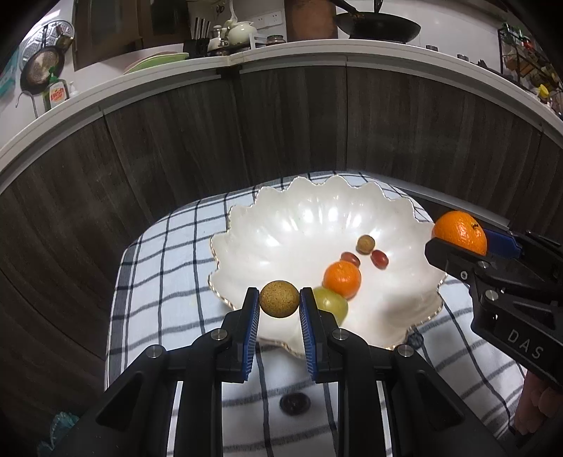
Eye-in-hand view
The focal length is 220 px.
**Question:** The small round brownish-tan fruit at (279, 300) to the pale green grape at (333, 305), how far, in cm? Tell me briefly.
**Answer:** Close to 10 cm.

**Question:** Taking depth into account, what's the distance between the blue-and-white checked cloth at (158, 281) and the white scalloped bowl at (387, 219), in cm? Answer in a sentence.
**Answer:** It's about 36 cm.

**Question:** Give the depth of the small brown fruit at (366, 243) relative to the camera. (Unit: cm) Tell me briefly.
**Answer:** Close to 28 cm.

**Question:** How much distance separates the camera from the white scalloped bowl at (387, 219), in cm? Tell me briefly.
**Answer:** Approximately 30 cm.

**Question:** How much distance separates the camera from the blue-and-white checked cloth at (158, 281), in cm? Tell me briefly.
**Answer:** 29 cm from the camera.

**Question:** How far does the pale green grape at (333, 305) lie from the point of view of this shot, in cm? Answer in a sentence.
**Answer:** The camera is 19 cm from the pale green grape at (333, 305).

